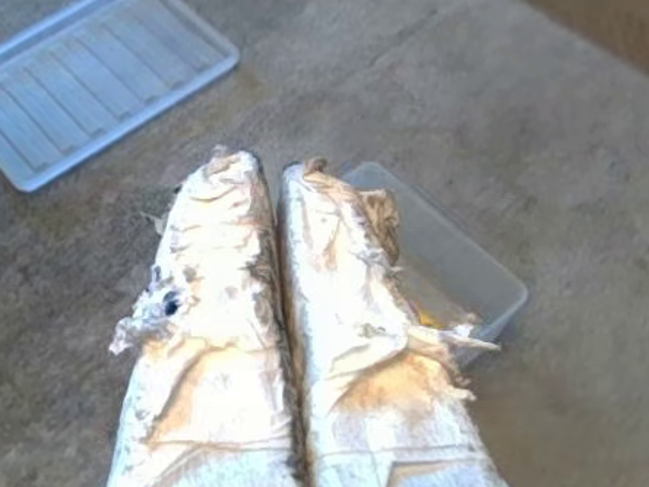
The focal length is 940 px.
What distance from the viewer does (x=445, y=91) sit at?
3.176 feet

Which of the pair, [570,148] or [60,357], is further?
[570,148]

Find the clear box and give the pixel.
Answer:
[465,265]

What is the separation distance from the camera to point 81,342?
2.590 ft

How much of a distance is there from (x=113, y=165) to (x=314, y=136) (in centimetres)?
19.7

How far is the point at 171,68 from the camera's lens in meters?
0.965

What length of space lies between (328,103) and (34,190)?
303 millimetres

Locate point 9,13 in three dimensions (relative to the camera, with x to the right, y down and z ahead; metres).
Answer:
(-0.349, -0.254, 1.009)

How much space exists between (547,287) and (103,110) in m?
0.453

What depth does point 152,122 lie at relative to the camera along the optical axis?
92.7 cm

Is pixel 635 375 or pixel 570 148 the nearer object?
pixel 635 375

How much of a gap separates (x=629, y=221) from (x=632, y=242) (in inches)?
0.87

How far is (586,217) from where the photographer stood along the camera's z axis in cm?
89.1

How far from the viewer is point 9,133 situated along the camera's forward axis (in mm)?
910

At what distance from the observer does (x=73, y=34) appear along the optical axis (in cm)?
98.9

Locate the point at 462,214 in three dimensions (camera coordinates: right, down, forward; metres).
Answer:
(0.122, -0.027, 0.885)

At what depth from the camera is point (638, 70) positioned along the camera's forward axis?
0.997 meters
